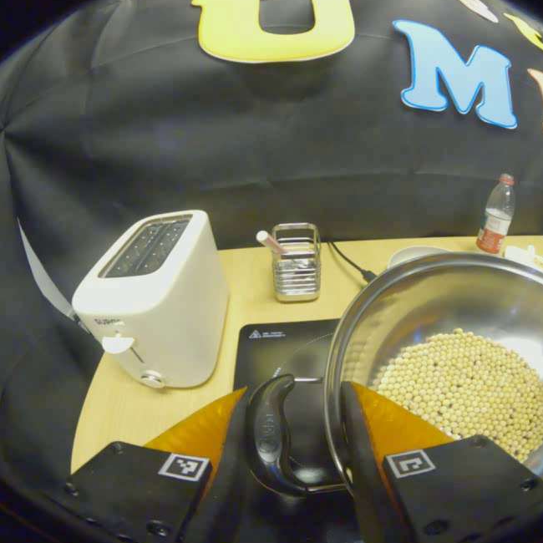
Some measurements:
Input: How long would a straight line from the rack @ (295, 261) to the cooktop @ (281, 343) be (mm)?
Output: approx. 175 millimeters
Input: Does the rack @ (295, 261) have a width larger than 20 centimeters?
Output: no
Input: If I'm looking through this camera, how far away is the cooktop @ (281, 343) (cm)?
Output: approx. 31.4 centimeters
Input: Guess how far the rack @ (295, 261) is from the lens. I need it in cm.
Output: approx. 44.2 centimeters
